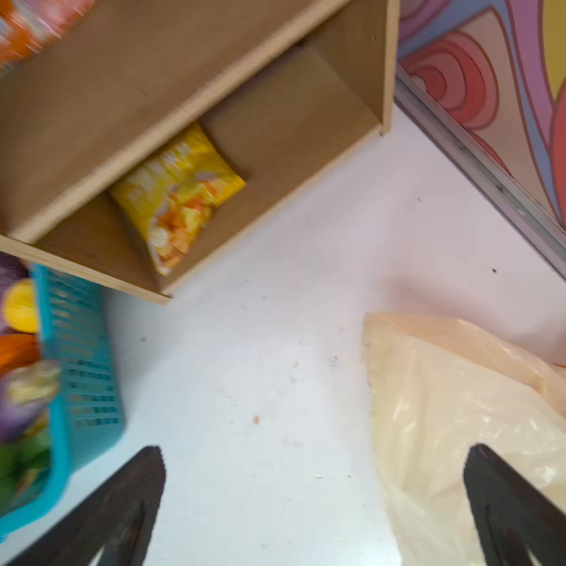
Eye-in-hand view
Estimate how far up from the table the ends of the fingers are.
22.2 cm
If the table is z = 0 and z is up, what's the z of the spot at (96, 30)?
17.3 cm
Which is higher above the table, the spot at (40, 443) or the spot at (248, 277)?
the spot at (40, 443)
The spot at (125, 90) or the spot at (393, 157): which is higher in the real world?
the spot at (125, 90)
